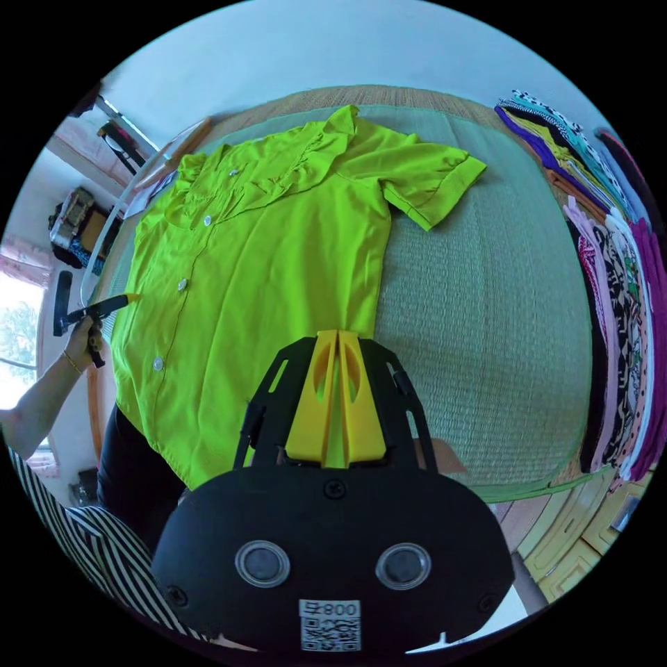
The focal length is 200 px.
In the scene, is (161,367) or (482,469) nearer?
(482,469)

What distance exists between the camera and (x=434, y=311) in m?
0.233

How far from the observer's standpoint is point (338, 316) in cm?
25.0

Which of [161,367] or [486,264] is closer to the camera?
[486,264]

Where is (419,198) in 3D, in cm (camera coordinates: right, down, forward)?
(12.7, -21.7, 23.5)

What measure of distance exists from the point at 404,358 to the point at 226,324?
0.889ft

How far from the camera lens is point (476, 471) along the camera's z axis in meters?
0.190

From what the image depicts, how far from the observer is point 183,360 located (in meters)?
0.294

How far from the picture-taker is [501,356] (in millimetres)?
206

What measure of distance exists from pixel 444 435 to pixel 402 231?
11.44 inches

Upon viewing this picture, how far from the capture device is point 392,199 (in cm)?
23.7

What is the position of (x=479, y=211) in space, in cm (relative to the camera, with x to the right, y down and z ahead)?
(24.5, -22.0, 23.4)

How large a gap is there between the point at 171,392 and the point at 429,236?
522mm

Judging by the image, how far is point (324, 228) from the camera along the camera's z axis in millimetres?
280

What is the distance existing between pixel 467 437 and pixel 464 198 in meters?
0.379

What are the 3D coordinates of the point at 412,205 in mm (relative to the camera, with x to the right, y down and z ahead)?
(110, -194, 228)

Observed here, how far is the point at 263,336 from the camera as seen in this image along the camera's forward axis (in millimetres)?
269

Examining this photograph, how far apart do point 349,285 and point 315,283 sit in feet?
0.166

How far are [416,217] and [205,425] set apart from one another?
0.456 meters

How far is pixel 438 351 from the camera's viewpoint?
22.6 centimetres
